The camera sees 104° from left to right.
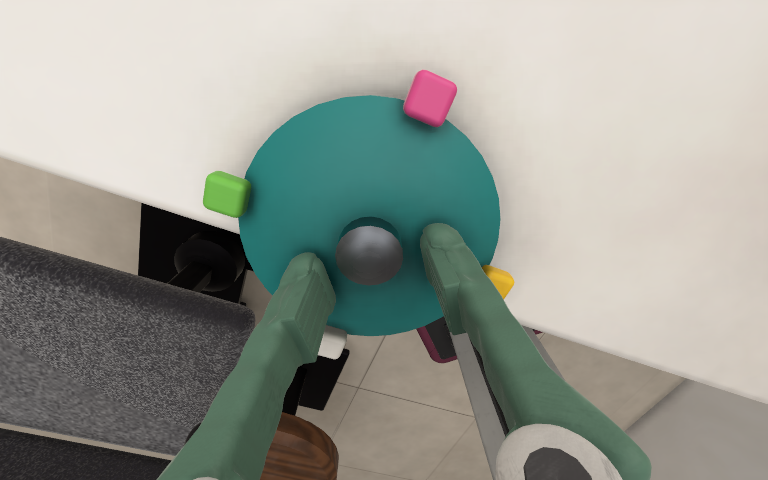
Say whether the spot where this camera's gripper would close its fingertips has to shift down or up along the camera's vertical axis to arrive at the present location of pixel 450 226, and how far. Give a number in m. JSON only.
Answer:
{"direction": "up", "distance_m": 0.019}

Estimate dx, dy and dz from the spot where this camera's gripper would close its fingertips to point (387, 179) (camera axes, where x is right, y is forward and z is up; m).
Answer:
(0.005, -0.014, 0.037)

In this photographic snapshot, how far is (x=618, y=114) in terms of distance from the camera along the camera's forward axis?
14.3cm

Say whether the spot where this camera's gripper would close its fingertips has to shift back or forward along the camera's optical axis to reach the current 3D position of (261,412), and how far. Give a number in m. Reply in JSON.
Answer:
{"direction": "back", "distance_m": 0.055}

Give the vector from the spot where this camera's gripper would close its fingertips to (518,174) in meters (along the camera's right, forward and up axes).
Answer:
(0.072, 0.020, 0.046)

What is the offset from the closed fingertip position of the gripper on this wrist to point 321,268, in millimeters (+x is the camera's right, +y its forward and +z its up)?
(-23, -6, 1)

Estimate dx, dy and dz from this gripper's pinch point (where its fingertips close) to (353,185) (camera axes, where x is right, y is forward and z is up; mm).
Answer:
(-9, -13, 35)

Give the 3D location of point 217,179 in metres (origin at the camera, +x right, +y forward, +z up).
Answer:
(-0.065, 0.118, 0.024)

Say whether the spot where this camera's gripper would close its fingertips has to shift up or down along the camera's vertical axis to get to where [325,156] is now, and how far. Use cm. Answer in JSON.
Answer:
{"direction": "up", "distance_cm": 4.5}

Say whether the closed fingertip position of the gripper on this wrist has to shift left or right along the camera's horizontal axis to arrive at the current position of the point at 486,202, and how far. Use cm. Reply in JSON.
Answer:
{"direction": "right", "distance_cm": 4.8}

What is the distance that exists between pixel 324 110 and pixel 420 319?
10.8 cm

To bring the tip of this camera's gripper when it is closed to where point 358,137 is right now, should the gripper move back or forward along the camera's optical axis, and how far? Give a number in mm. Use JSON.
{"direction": "back", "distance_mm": 20}

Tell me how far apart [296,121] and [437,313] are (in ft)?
0.37

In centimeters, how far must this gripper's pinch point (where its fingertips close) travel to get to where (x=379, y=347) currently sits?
119.2

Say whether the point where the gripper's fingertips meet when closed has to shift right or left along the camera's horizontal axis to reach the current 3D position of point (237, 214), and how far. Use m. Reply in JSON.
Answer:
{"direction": "left", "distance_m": 0.057}

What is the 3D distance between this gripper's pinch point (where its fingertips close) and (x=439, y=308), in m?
0.04

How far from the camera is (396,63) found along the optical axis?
0.13m

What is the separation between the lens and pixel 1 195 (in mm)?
946

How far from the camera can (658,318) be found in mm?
198

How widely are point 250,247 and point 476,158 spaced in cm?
10.7
